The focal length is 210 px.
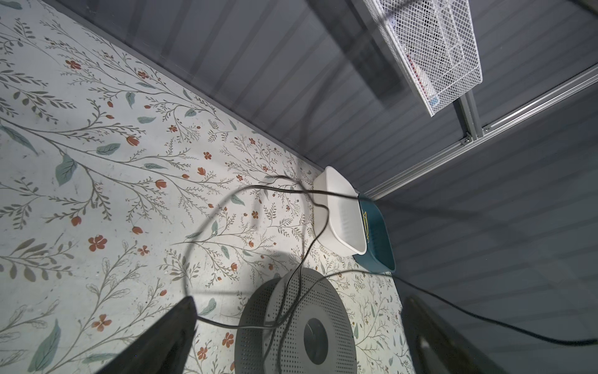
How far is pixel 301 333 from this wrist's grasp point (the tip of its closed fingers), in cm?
25.3

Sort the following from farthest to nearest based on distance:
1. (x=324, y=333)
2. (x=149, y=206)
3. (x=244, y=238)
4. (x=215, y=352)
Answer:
1. (x=244, y=238)
2. (x=324, y=333)
3. (x=149, y=206)
4. (x=215, y=352)

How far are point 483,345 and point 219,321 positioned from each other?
2.462 feet

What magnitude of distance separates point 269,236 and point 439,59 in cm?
47.6

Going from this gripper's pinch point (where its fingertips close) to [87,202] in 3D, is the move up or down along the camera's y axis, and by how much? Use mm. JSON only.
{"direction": "up", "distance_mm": 35}

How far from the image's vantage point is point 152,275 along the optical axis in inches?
10.31

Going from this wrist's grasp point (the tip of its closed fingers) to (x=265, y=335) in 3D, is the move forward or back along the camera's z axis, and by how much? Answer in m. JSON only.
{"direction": "forward", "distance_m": 0.167}

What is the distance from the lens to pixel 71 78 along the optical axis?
0.30 metres

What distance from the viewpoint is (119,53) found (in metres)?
0.37

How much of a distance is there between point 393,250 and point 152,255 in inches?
32.78

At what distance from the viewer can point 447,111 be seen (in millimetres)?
662

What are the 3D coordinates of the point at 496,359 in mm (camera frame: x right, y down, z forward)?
(541, 442, 575)

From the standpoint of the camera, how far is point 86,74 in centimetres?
31.2

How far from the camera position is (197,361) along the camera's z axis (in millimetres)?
255

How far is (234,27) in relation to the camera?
0.42m

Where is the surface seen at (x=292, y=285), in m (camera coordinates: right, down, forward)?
(-0.011, 0.143, 0.328)

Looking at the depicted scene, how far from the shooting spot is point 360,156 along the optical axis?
780 millimetres

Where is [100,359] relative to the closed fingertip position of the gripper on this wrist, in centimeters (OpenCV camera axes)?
(-19.2, 10.4, 10.8)

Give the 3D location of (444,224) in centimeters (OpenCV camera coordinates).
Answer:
(52.3, 12.4, 75.7)

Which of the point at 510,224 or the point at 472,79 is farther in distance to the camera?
the point at 510,224

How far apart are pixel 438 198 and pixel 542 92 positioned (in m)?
0.41

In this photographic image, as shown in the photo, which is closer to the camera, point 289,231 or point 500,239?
point 289,231

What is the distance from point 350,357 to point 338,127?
537 millimetres

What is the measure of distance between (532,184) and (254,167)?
32.23 inches

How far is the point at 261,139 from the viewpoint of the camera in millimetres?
563

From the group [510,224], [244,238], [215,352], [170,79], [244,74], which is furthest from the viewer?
[510,224]

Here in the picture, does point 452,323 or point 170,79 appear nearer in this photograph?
point 170,79
